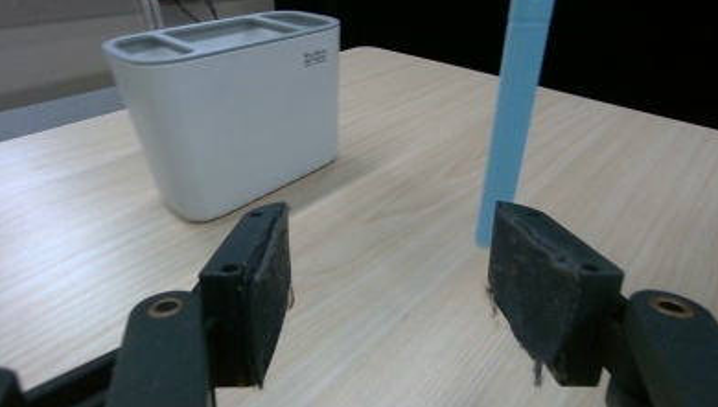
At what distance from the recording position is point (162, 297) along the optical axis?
7.1 cm

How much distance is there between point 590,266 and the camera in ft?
0.232

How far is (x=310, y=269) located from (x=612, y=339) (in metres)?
0.190

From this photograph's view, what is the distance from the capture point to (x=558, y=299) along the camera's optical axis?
74 mm

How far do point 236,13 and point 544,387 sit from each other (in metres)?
1.770

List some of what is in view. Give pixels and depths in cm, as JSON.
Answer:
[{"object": "holder", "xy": [227, 111], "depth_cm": 24.6}]

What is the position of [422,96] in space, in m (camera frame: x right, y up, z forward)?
(0.076, 0.128, 0.480)

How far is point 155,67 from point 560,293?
0.712 feet

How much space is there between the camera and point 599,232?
0.903 feet

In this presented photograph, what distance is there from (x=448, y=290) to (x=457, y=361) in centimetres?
4.6

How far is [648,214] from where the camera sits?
0.293 meters

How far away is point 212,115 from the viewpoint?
0.789 feet

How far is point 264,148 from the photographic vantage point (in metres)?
0.282

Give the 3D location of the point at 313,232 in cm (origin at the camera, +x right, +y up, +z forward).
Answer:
(-3.0, -2.0, 27.1)

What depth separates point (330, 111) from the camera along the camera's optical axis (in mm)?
313

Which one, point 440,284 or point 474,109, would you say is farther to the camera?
point 474,109

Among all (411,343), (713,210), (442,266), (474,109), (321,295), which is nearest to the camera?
(411,343)

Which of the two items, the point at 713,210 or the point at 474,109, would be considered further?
the point at 474,109
